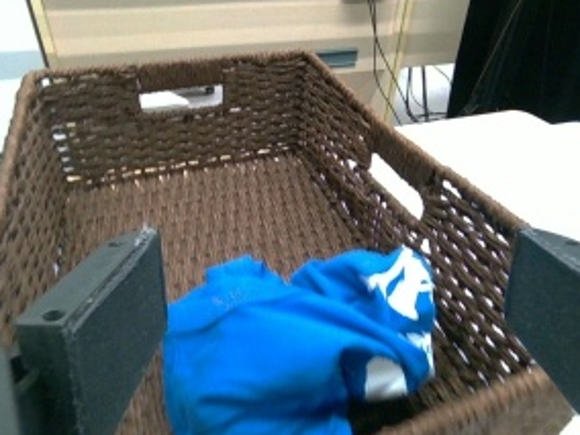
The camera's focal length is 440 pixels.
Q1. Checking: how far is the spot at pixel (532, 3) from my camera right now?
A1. About 114.3 cm from the camera.

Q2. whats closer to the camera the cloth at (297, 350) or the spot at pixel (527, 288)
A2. The spot at pixel (527, 288) is nearer.

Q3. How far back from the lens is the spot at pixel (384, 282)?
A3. 23.5 cm, roughly.

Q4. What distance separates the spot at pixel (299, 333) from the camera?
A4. That's 21.2 cm.

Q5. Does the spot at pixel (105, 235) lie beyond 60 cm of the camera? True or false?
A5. false

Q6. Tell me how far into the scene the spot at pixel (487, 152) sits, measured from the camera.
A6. Depth: 56.0 cm.

